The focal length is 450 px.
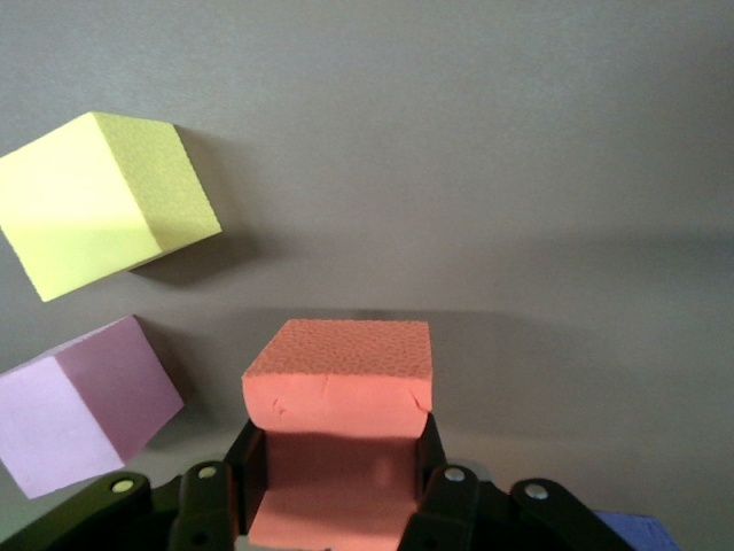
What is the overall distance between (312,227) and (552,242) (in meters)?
0.123

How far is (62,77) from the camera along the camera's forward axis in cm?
22.7

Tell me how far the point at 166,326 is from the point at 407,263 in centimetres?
14.3

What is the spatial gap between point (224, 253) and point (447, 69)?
147 mm

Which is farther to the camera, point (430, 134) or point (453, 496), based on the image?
point (430, 134)

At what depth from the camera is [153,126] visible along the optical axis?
0.209 meters

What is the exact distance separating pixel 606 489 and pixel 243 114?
289 millimetres

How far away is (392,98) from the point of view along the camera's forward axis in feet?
0.703

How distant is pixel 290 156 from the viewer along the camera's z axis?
0.741 feet

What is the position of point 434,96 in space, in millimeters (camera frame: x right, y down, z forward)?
(30, -88, 213)

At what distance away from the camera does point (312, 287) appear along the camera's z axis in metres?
0.242

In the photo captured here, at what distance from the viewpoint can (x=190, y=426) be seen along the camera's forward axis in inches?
10.66

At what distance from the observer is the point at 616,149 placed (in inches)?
8.30

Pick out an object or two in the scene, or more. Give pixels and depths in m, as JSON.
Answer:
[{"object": "pink block", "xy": [80, 419], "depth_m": 0.206}, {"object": "held orange block", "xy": [338, 379], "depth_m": 0.131}, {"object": "yellow block", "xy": [103, 201], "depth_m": 0.178}]

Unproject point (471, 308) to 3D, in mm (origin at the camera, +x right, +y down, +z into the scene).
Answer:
(54, 15, 236)

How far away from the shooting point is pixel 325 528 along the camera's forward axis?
0.140 metres

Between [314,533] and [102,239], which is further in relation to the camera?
[102,239]

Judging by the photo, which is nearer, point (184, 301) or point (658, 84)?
point (658, 84)
